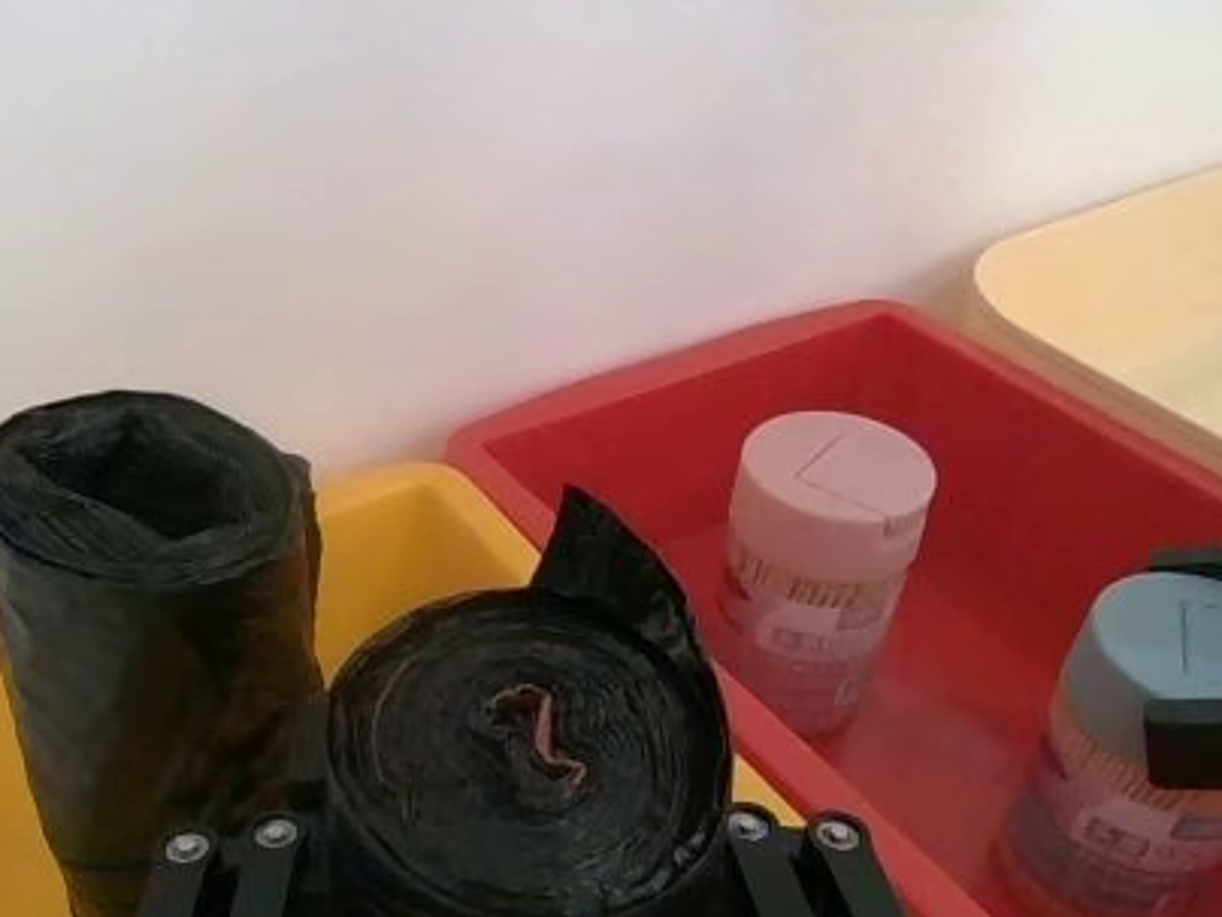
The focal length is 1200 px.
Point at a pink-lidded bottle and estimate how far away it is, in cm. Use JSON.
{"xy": [830, 482], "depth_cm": 29.8}
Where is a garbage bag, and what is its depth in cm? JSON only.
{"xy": [146, 534], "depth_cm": 15.7}
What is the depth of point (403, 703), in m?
0.137
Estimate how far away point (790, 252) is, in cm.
38.4
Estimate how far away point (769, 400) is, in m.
0.388
